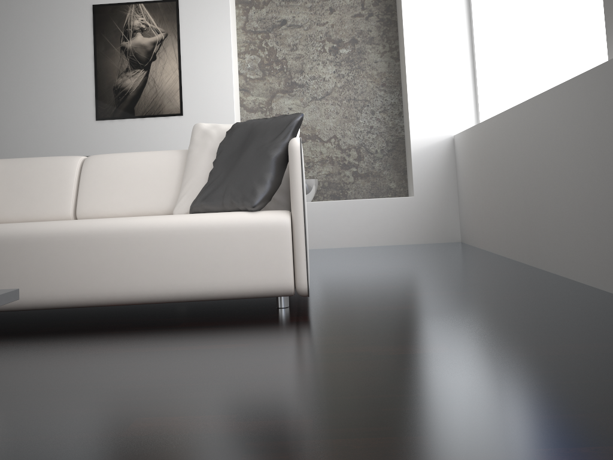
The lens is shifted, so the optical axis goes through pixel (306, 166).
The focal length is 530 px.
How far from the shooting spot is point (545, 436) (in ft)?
2.92

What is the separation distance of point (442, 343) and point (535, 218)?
150 cm

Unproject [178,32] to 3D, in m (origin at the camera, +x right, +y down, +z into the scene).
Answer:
(-1.09, -1.14, 4.48)

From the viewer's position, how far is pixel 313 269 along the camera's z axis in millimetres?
3121

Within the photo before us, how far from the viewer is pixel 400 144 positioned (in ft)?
15.2

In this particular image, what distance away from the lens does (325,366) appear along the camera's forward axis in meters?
1.32

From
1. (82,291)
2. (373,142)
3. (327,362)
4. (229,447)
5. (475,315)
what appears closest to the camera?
(229,447)

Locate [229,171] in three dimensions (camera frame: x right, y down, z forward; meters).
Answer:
(-0.33, 0.02, 2.27)

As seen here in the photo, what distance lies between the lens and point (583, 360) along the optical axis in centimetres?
126

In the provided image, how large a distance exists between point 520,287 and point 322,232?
2244 mm

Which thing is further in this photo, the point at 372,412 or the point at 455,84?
the point at 455,84

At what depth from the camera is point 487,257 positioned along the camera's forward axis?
3.22m

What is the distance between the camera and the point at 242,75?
472 cm

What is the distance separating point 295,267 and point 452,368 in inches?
32.7

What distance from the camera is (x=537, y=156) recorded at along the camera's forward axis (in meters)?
2.65

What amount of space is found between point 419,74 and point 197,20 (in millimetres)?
1925

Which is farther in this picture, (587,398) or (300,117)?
(300,117)

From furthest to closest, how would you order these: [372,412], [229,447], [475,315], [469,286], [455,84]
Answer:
[455,84] → [469,286] → [475,315] → [372,412] → [229,447]

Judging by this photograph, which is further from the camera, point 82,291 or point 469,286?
point 469,286

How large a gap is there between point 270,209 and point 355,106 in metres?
2.46

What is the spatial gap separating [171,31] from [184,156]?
2.20 m

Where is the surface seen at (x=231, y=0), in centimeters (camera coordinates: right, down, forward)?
(-65, -145, 460)

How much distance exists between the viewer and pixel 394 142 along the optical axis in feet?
15.2
